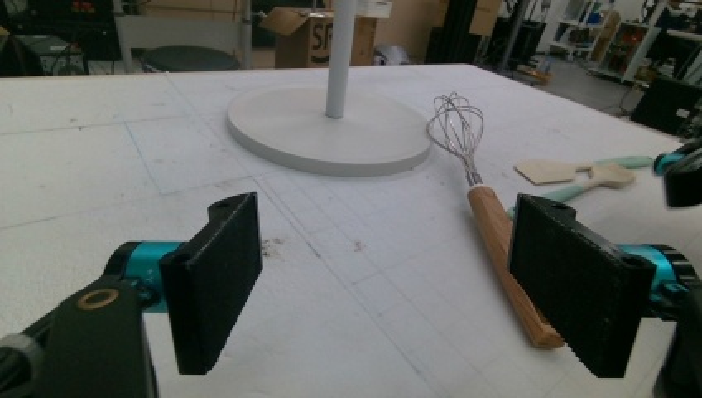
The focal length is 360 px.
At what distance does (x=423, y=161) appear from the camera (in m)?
0.34

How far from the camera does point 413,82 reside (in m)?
0.57

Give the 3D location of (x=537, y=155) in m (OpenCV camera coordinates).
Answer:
(0.206, -0.048, 0.396)

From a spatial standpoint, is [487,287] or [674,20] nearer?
[487,287]

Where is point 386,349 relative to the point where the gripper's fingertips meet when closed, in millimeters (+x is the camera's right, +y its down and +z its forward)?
(7, 63, 56)

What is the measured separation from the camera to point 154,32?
1735 millimetres

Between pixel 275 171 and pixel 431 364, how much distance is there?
18.4 centimetres

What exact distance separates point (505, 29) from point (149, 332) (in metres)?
3.91

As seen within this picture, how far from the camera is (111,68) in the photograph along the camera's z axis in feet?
6.64

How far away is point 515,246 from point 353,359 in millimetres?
94

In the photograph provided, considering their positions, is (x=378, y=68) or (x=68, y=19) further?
(x=68, y=19)

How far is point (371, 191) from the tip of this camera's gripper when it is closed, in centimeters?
17.0

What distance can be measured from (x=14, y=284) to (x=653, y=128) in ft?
10.79

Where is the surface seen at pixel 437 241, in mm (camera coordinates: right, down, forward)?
(59, 29, 243)

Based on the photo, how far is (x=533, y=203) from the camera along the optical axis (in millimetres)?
96

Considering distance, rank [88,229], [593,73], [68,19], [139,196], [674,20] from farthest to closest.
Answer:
1. [593,73]
2. [674,20]
3. [68,19]
4. [139,196]
5. [88,229]

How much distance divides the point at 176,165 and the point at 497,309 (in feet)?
0.80

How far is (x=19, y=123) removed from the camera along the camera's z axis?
0.958ft

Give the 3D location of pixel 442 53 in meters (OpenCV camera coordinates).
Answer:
(0.410, -0.648, 1.605)

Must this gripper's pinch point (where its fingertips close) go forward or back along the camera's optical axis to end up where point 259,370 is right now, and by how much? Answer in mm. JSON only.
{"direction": "forward", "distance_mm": 38}

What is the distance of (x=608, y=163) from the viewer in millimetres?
392

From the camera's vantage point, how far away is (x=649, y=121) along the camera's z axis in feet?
8.18

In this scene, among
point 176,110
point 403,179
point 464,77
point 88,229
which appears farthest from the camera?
point 464,77

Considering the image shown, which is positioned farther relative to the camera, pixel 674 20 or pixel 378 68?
pixel 674 20

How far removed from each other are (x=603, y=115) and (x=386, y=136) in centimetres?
44.4

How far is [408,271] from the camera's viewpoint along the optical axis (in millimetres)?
215

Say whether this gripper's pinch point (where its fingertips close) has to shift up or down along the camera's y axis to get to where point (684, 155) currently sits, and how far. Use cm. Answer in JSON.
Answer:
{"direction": "up", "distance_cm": 3.6}
